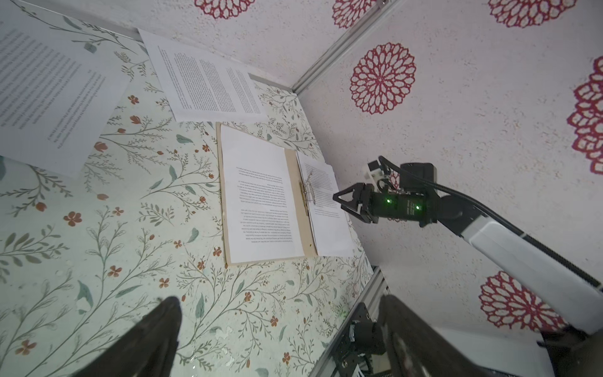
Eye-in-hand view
1. How far away does the spot at pixel x=230, y=16 sit from the point where this was shot?
[A] 72 mm
[B] 269 mm
[C] 139 mm
[D] 522 mm
[D]
2. Could you estimate how far the spot at pixel x=197, y=308 is from the camera?
[A] 321 mm
[B] 159 mm
[A]
3. Which is the more distant of the spot at pixel x=201, y=176 and the spot at pixel x=475, y=168?
[A] the spot at pixel x=201, y=176
[B] the spot at pixel x=475, y=168
[B]
4. hey which is further back, the spot at pixel x=193, y=150 or the spot at pixel x=521, y=227
[A] the spot at pixel x=193, y=150
[B] the spot at pixel x=521, y=227
[B]
5. Depth of the spot at pixel x=474, y=237 from the viewer?
[A] 949 mm
[B] 604 mm
[C] 384 mm
[D] 1492 mm
[C]
